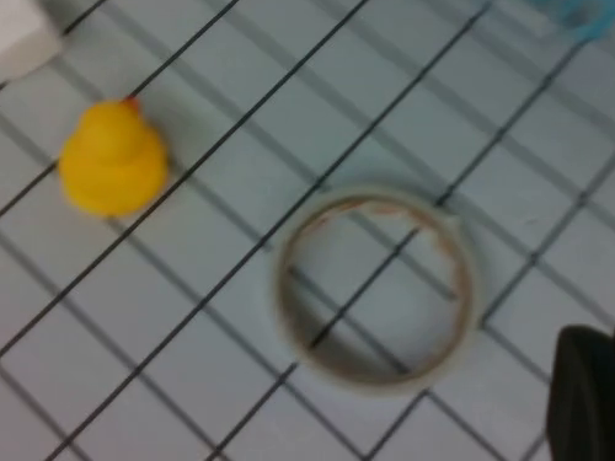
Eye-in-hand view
### If you index the photo as a matrix with rows counted from the top, does the white cube located at (10,33) sit in an earlier row than the tape roll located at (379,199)?
yes

### Which side of the yellow duck, left or right as the camera sees it, would you poke so that it slides closer to the tape roll?
left

### When grasped by the same hand, would the white cube located at (10,33) stick out less far from the fingers than the tape roll?
yes

### To get the white cube located at (10,33) out of the picture by the shortest sideways route, do I slide it right or left?
left

### In a smallest-to-largest lineup, would putting the white cube located at (10,33) after the tape roll be a mistake?
yes

### To help someone find the tape roll, should I tell them to look left of the white cube located at (10,33) in the image?
no

